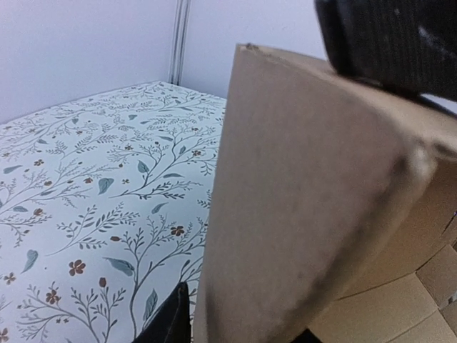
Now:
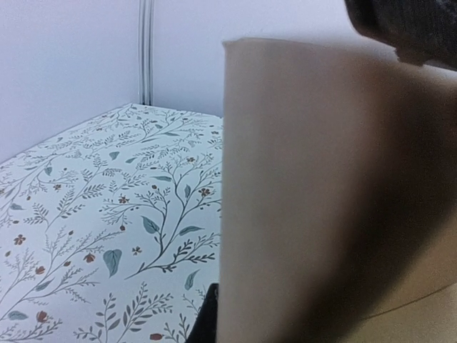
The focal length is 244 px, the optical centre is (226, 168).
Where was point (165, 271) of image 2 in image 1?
[141, 198]
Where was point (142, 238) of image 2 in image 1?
[133, 174]
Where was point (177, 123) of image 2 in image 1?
[194, 102]
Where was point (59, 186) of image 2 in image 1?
[81, 132]
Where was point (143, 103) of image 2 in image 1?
[172, 82]
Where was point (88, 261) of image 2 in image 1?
[86, 182]
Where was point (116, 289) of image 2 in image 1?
[99, 202]
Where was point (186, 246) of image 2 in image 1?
[164, 185]
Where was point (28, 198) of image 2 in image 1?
[54, 137]
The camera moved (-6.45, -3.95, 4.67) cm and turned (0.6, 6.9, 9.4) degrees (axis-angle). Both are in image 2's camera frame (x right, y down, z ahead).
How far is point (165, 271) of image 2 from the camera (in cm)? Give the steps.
Same point in image 1: (141, 198)
Lens distortion: too large to triangulate
Depth by eye ≈ 20.5 cm
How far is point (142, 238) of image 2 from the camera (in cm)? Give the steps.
Same point in image 1: (133, 174)
Lens distortion: too large to triangulate
Depth by eye ≈ 23.7 cm
